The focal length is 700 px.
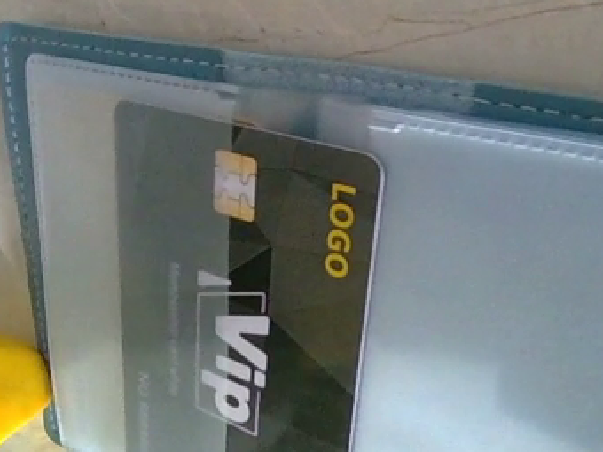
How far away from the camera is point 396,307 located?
107mm

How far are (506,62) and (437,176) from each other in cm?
1.9

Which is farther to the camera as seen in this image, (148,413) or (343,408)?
(148,413)

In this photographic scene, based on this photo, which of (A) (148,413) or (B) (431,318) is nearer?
(B) (431,318)

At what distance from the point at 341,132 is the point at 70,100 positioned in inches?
2.57

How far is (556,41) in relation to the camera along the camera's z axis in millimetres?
95

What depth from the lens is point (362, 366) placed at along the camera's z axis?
0.369 feet

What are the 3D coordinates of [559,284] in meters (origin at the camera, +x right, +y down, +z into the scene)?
(0.035, 0.008, 0.093)

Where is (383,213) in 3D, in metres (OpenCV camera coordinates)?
(0.012, -0.002, 0.103)

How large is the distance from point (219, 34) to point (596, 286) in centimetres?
7.5

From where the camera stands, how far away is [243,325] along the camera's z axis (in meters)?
0.12

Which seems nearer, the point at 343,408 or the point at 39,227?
the point at 343,408

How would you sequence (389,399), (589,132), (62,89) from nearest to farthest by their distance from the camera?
(589,132), (389,399), (62,89)

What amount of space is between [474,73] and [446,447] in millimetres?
58

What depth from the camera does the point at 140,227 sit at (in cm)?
13.1

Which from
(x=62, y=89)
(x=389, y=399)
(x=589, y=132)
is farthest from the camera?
(x=62, y=89)

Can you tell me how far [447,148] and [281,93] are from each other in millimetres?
28

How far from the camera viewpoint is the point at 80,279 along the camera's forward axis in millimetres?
149

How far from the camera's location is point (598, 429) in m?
0.10

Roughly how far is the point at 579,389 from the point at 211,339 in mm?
64

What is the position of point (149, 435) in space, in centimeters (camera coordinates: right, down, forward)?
(-3.2, 4.4, 14.6)

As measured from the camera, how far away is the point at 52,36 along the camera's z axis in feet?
0.47

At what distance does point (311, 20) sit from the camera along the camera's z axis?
4.46 inches
